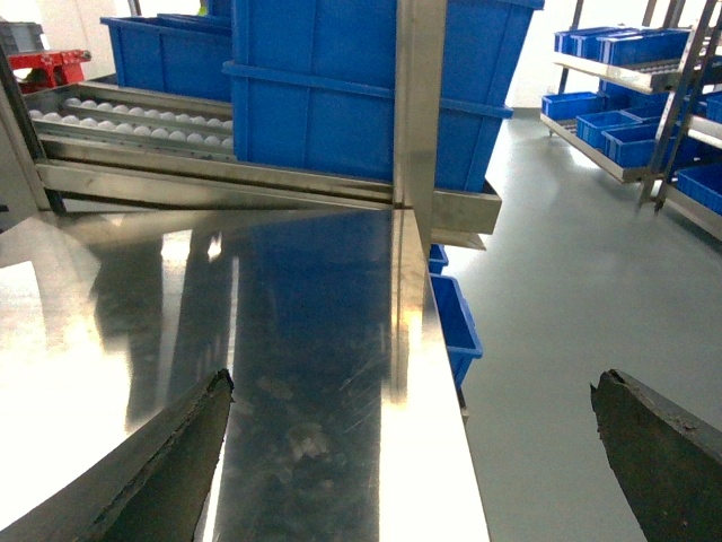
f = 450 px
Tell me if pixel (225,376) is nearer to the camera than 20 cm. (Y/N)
Y
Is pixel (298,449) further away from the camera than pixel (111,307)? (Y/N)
N
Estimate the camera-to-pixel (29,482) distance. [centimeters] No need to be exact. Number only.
31
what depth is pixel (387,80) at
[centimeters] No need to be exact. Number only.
73
